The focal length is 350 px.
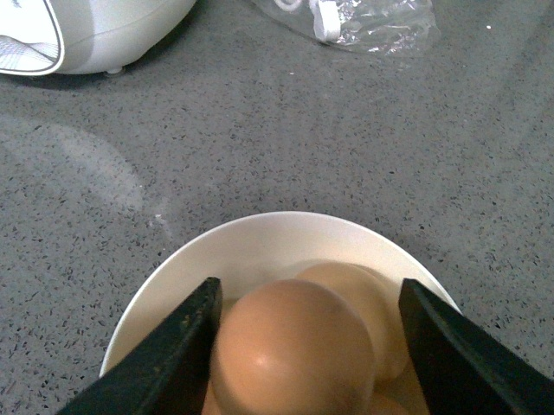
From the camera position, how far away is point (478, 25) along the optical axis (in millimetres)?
348

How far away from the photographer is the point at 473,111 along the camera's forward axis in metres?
0.260

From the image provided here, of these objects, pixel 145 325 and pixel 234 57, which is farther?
pixel 234 57

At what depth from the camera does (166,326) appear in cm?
7.6

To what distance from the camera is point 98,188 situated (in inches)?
8.49

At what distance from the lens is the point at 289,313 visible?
0.073m

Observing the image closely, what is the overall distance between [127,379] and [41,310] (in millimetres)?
138

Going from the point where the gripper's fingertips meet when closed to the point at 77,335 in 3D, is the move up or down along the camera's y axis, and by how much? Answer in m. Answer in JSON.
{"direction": "down", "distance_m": 0.035}

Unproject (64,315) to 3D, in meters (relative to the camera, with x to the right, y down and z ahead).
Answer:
(-0.103, 0.050, 0.165)

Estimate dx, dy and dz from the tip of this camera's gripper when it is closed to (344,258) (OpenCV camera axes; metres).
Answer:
(0.019, -0.004, 0.037)

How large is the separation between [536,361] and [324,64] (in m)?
0.260

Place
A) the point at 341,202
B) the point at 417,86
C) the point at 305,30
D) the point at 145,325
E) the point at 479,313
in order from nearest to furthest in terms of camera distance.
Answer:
the point at 145,325
the point at 479,313
the point at 341,202
the point at 417,86
the point at 305,30

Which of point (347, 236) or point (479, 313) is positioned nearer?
point (347, 236)

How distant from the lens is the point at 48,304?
169mm

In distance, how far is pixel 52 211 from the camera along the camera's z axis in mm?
205

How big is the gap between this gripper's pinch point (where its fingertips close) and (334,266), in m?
0.035

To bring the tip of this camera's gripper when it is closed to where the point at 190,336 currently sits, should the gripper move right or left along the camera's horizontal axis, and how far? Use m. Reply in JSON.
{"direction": "left", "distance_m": 0.027}

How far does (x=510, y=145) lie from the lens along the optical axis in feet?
0.773

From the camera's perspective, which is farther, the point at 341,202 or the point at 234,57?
the point at 234,57

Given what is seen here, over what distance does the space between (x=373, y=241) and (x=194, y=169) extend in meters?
0.136

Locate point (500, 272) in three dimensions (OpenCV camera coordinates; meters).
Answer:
(0.115, 0.032, 0.177)

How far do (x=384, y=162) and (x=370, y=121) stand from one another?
4.3cm

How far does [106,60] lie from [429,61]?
0.273 m

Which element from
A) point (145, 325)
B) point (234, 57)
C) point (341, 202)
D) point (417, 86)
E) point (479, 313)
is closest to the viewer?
point (145, 325)

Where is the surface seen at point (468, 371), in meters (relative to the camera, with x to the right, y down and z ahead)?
(0.040, 0.034, 0.072)

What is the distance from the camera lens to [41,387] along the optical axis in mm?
146

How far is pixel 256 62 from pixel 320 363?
0.953ft
